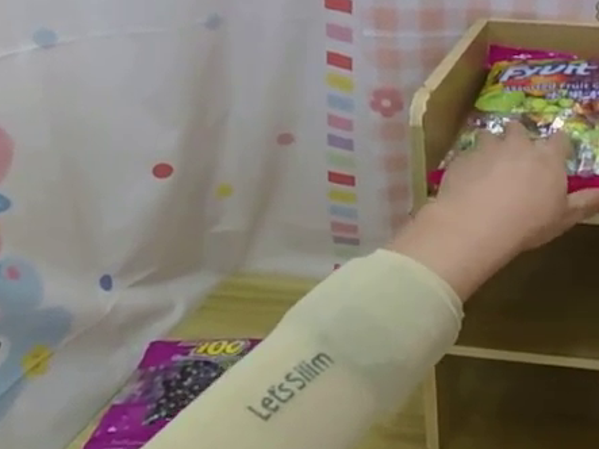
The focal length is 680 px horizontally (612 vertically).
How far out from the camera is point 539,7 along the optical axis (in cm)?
61.0

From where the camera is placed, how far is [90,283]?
78.3 centimetres

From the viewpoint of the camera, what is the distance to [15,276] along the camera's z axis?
0.700 meters

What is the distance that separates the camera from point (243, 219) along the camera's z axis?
91.2 centimetres

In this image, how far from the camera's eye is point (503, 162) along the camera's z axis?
0.388 m

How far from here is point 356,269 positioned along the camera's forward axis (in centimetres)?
34.2

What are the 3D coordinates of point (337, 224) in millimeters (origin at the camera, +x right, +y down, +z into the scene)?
(46, 0, 874)

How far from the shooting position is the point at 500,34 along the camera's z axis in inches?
24.52

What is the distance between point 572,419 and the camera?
2.102ft

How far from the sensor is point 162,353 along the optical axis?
0.768 m
